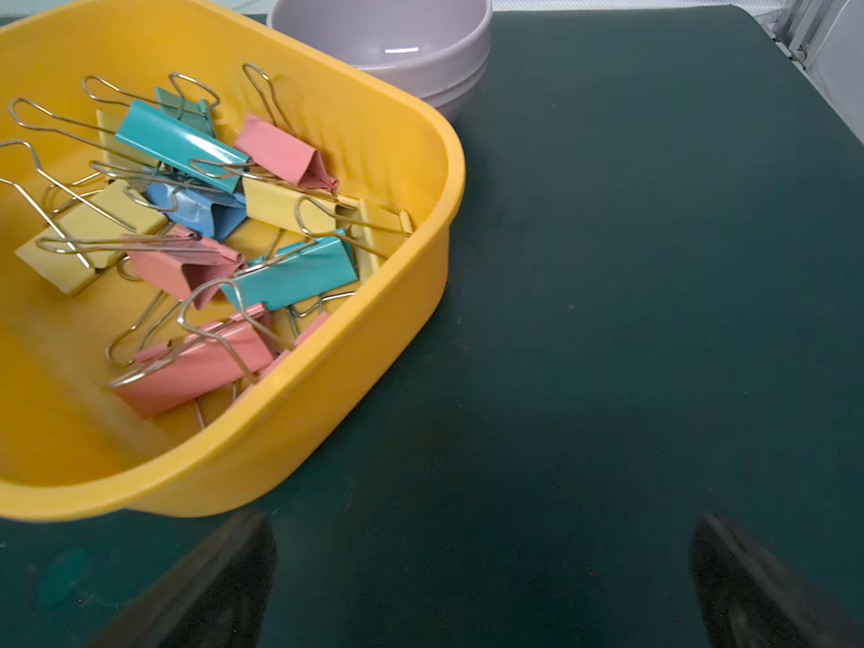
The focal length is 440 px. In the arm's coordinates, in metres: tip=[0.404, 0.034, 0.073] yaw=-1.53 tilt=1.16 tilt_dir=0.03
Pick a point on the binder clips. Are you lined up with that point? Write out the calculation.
Binder clips: at (190, 218)
Going straight down, the gripper lands at: (469, 591)
Offset right in the picture: about -0.139 m
Offset up in the picture: about 0.141 m
Picture right, in the arm's axes = (cos(yaw), sin(yaw)) = (cos(-1.53), sin(-1.53)) = (0.041, -0.999)
Picture up, in the arm's axes = (-sin(yaw), cos(yaw)) = (0.999, 0.041)
Move = offset right * picture right + offset up * picture up = -0.139 * (0.041, -0.999) + 0.141 * (0.999, 0.041) = (0.135, 0.145) m
Goal = tip + move = (0.404, 0.034) + (0.135, 0.145) = (0.539, 0.179) m
Length of the move = sqrt(0.135^2 + 0.145^2) = 0.198 m
Lined up (within 0.02 m)? 0.198 >= 0.02, so no
